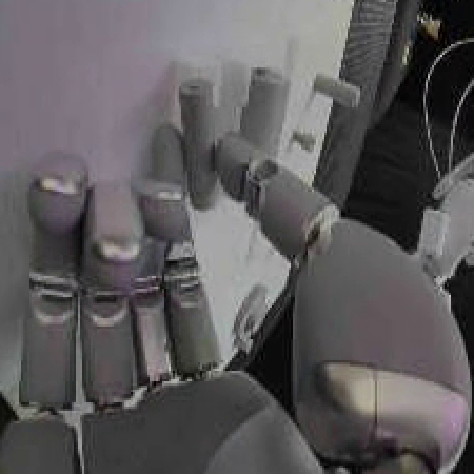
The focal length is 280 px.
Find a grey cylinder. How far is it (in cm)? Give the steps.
Location: (262, 123)
Opposite edges: (247, 107), (285, 115)
Apparent size = sqrt((285 - 247)^2 + (115 - 107)^2) = 39 px
Actual size: about 2.1 cm
Depth = focal length * actual size / apparent size = 280 * 2.1 / 39 = 15.1 cm
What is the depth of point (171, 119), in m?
0.132
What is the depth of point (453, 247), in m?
0.296
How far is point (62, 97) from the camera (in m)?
0.087
